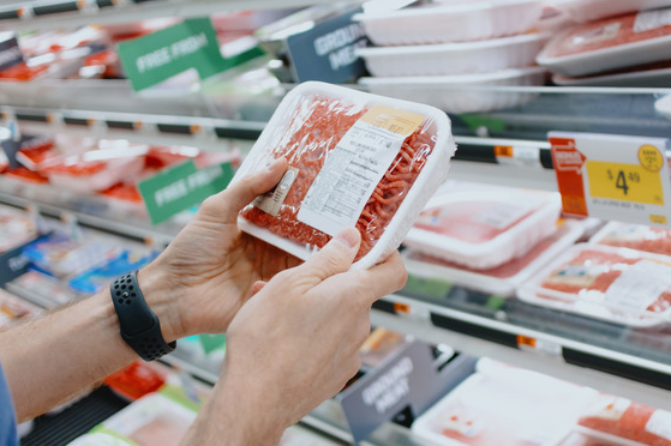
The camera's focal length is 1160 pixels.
To grasp the black smartwatch, the gripper must open about 3.5 centimeters.
From where the picture was taken, the black smartwatch is about 106.0 centimeters away.
A ruler laid along the black smartwatch would read about 8.1 centimeters.
